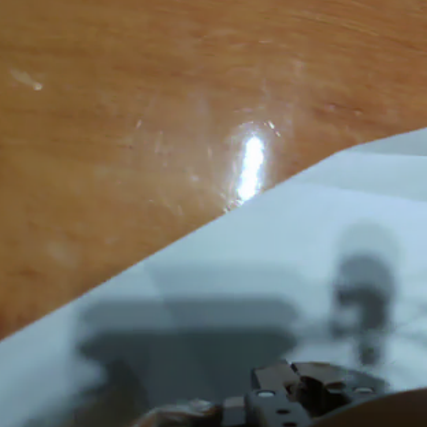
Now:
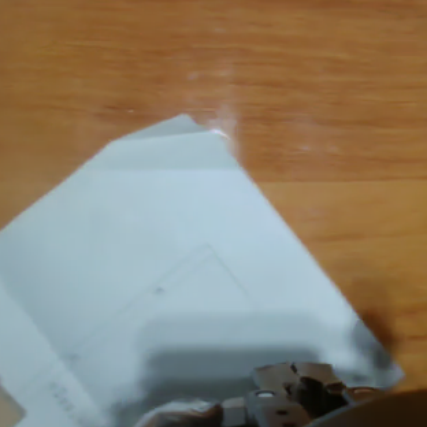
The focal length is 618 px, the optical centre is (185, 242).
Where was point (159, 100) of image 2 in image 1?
[397, 105]
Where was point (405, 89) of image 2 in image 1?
out of view
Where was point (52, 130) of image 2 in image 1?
[256, 122]
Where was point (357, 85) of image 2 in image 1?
out of view
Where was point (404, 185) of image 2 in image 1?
out of view
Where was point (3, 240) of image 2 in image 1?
[174, 250]
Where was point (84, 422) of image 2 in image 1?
out of view
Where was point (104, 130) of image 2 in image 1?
[322, 132]
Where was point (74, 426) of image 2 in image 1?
out of view
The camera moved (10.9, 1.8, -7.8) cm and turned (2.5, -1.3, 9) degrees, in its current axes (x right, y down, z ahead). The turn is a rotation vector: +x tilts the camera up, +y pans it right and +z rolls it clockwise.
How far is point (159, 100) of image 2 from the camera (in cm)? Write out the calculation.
In image 1: (397, 105)
Lens distortion: small
With the camera's turn undone = (397, 105) rotated by (-2.5, 1.3, -9) degrees = (389, 100)
Parallax in x = 389 − 159 = 230 px
Pixels from centre = 389 − 185 = 204 px
Depth = (focal length × move right − pixels from centre × move ahead) ÷ parallax = (618 × 10.9 − 204 × (-7.8)) ÷ 230 = (6736.2 − (-1591.2)) ÷ 230 = 8327.4 ÷ 230 = 36.2 cm
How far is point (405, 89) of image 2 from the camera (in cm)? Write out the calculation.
In image 1: out of view, so can't triangulate
Depth by eye ≈ 36.5 cm
